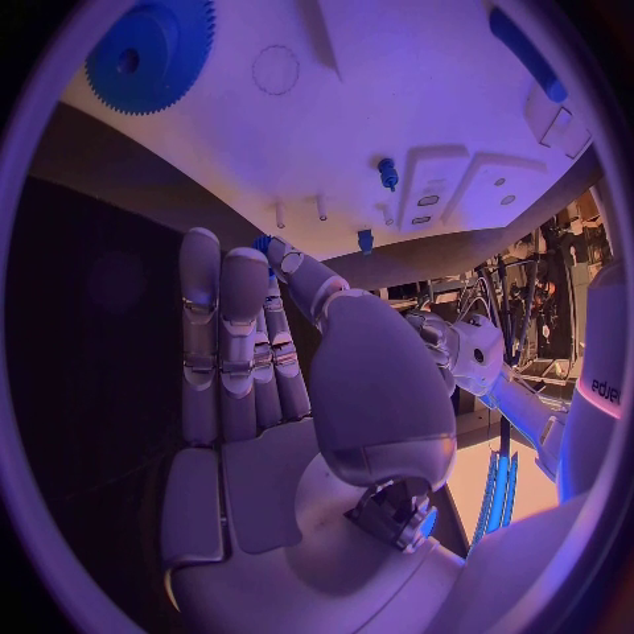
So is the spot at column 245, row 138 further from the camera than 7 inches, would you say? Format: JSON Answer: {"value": false}
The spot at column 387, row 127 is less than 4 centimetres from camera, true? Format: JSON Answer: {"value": false}
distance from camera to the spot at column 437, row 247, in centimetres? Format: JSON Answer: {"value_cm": 29}
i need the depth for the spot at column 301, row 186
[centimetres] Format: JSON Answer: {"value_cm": 14}
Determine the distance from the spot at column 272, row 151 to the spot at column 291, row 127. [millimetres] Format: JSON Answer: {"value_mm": 20}
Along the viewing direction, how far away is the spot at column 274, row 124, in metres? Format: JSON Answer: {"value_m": 0.08}
